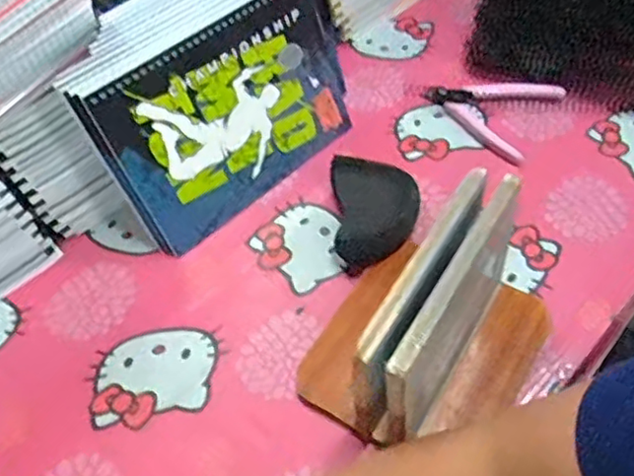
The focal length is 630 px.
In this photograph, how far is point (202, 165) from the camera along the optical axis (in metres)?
0.495

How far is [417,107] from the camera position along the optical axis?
591 mm

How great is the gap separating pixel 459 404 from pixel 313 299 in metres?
0.136

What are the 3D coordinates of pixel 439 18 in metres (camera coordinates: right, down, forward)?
(0.131, -0.235, 0.668)

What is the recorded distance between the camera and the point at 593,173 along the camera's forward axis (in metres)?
0.519

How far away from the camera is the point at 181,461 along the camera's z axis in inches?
16.40

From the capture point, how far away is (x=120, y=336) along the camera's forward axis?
473mm

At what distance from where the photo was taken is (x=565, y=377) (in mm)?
413

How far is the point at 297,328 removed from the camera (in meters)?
0.462

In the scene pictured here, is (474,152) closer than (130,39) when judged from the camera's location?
No

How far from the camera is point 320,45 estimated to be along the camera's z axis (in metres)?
0.540

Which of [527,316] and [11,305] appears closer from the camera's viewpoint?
[527,316]

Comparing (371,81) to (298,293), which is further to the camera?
(371,81)

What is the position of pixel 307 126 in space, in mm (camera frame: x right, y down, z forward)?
(-8, -96, 548)

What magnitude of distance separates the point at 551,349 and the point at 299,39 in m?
0.308

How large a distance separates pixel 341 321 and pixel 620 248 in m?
0.227

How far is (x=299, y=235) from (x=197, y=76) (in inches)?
5.66

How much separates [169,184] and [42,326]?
0.141 m

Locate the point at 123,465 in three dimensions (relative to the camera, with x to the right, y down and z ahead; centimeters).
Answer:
(-12.3, 14.6, 41.6)

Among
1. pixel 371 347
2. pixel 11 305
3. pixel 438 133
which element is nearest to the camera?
pixel 371 347

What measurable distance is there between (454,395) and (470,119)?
27.0 cm

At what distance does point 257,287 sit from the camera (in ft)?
1.597

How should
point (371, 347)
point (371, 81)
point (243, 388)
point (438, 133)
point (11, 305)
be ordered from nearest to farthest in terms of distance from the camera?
point (371, 347) < point (243, 388) < point (11, 305) < point (438, 133) < point (371, 81)
